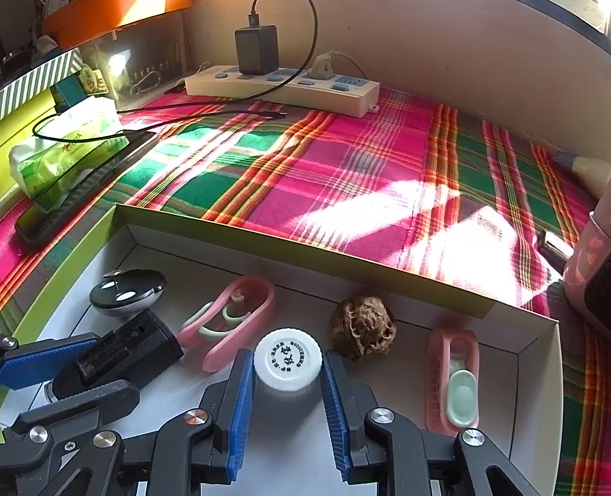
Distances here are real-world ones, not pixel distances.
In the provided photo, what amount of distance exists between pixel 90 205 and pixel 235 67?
0.293 metres

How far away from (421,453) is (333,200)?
166 mm

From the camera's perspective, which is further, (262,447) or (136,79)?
(136,79)

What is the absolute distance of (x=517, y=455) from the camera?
0.087 metres

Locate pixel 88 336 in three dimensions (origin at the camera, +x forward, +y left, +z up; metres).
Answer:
(0.111, 0.100, -0.039)

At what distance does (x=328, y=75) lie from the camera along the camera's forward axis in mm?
324

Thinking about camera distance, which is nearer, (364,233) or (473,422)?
(473,422)

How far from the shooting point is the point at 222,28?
1.355ft

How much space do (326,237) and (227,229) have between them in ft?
0.210

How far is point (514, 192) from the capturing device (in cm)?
23.2

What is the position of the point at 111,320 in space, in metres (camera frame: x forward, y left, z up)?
(0.138, 0.105, -0.037)

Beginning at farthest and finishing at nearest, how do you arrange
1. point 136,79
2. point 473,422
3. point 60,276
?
1. point 136,79
2. point 60,276
3. point 473,422

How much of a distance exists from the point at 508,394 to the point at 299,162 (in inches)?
8.36

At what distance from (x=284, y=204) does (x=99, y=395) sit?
0.510 feet

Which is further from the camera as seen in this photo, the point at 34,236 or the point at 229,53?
the point at 229,53

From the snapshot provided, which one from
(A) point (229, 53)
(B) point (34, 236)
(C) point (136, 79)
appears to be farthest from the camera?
(A) point (229, 53)

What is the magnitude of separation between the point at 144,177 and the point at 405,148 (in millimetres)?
232

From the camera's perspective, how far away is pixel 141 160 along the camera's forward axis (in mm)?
250

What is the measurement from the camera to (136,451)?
0.058 metres

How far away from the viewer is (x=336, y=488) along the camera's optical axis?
91 mm

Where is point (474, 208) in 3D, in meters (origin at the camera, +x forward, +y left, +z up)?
(0.206, -0.128, 0.033)

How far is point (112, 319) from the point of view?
0.456 feet

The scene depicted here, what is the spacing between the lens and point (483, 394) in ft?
0.375
